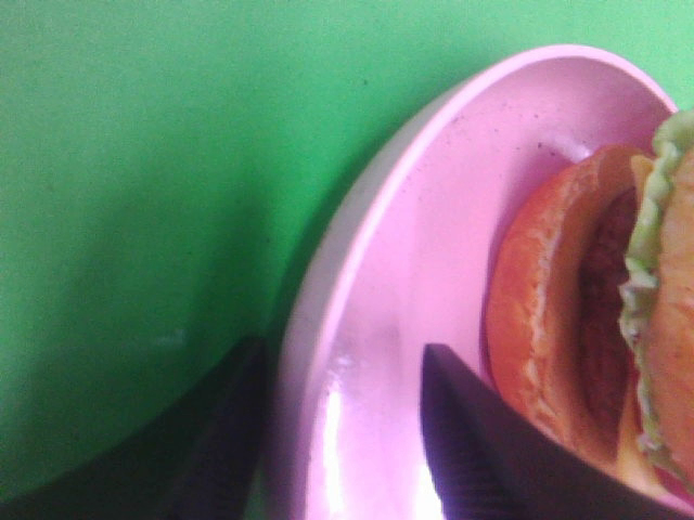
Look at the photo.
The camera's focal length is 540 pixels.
gap between jaw tips and the plate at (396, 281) (centimetres)? Return JSON.
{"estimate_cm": 2.8}
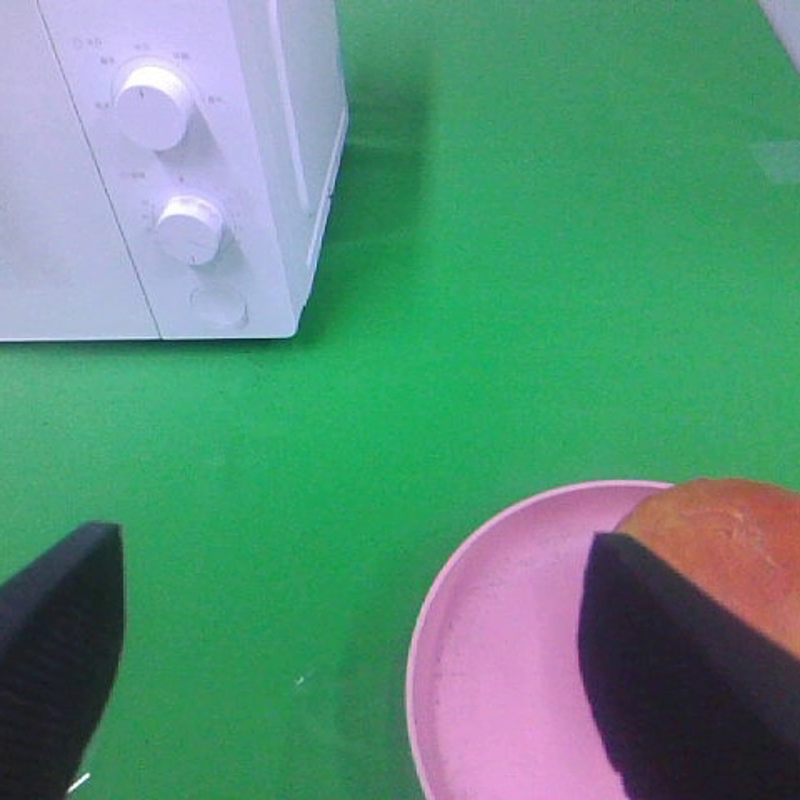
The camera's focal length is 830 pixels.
gap between jaw tips and the round button at (152, 99) (centimetres)? Return JSON.
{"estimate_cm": 35.2}
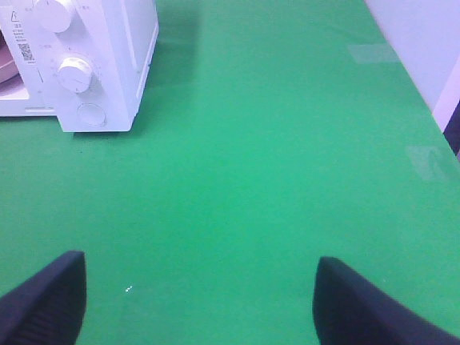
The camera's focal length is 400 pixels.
gap between jaw tips and the round button at (55, 15) (centimetres)? Return JSON.
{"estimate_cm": 37.5}
